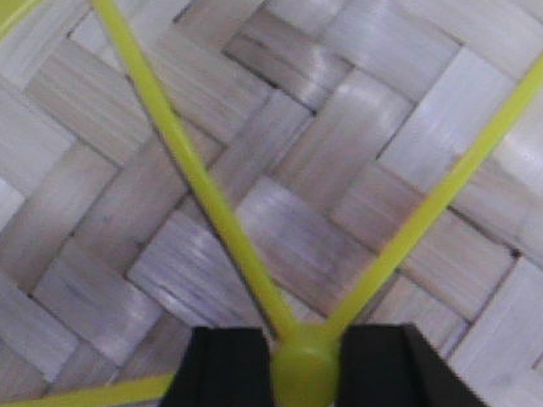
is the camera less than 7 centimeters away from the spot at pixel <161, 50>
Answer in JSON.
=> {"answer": false}
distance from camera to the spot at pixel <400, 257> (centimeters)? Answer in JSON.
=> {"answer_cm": 13.2}
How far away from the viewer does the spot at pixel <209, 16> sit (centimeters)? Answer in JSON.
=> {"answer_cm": 14.5}
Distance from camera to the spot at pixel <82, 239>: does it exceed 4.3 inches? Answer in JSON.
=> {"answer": true}
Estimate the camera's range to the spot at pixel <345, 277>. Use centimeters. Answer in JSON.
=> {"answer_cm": 13.1}
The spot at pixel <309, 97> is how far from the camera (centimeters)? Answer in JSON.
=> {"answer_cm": 13.9}
